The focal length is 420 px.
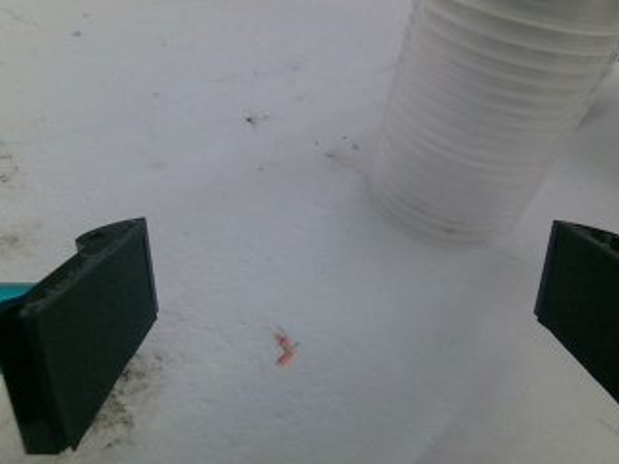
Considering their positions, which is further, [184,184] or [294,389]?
[184,184]

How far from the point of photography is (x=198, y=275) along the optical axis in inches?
5.95

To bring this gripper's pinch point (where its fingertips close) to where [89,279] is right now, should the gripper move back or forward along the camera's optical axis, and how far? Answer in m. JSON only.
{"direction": "back", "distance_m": 0.042}

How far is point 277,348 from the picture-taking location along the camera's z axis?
0.135m

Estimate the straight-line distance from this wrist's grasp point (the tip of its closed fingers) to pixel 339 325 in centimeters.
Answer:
3.9

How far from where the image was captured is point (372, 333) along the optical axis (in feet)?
0.469

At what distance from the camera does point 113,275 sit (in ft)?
0.261

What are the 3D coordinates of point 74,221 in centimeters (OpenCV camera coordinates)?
(-9.1, -0.4, 16.2)

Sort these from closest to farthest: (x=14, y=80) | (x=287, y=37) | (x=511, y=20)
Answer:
1. (x=511, y=20)
2. (x=14, y=80)
3. (x=287, y=37)

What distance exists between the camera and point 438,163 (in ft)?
0.519

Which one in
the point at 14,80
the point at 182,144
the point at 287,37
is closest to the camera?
the point at 182,144

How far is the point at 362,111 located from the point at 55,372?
0.224 metres

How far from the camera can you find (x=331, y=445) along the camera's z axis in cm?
11.6

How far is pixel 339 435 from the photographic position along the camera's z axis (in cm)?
11.7

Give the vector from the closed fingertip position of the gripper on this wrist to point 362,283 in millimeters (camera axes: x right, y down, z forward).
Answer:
(11, 12, 45)

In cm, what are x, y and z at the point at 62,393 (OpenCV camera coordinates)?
(-3.7, 2.4, 6.3)

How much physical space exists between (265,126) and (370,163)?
0.060 m

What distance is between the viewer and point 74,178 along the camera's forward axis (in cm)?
17.8

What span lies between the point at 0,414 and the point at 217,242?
0.273ft

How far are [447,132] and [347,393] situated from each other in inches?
3.76

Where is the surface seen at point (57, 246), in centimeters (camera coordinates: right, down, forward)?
(-9.2, 0.5, 15.2)

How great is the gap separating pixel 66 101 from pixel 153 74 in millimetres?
54

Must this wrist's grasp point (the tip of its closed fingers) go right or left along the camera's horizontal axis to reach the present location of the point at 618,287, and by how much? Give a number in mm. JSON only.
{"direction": "right", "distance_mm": 47}

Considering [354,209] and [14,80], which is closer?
[354,209]

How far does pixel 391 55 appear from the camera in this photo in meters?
0.321

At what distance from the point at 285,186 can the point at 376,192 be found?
0.041 meters

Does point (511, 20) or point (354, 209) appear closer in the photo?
point (511, 20)
